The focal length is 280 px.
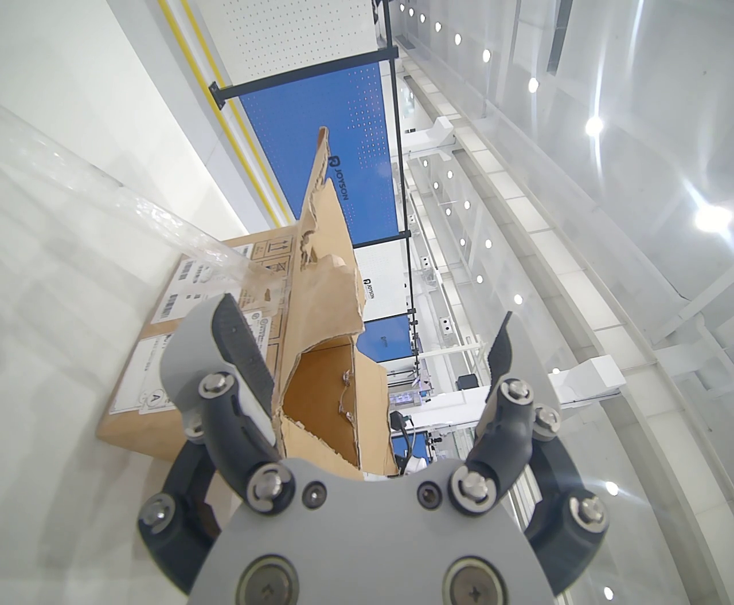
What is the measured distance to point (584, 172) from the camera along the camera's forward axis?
16.203 ft

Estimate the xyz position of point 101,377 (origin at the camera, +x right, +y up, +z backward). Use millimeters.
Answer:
(-239, -65, -226)

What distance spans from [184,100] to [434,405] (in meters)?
6.189

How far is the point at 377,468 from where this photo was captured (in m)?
0.491

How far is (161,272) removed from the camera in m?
0.315

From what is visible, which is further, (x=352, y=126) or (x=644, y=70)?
(x=644, y=70)

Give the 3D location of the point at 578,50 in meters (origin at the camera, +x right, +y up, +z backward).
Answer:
(3.630, 4.498, -4.379)

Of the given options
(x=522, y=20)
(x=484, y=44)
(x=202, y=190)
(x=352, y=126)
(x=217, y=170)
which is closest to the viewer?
(x=202, y=190)

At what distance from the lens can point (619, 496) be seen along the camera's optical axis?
401.4 cm

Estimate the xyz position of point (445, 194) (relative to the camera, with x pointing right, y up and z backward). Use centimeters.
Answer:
(215.4, 324.2, -814.4)

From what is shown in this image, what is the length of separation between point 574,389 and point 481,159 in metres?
5.715

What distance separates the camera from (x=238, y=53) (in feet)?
5.044

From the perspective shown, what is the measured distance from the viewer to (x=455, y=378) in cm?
689.3

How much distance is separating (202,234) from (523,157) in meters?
7.762

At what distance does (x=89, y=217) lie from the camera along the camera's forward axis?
0.240 metres

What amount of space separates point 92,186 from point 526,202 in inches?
286.62

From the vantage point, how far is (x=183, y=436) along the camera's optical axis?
21.8 cm

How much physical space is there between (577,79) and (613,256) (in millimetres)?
3311

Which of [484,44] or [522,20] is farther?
[484,44]

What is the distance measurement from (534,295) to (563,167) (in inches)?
104.35

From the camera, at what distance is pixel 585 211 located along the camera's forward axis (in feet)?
16.515

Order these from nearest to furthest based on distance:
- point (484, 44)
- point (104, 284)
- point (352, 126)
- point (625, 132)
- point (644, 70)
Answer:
point (104, 284) → point (352, 126) → point (644, 70) → point (625, 132) → point (484, 44)
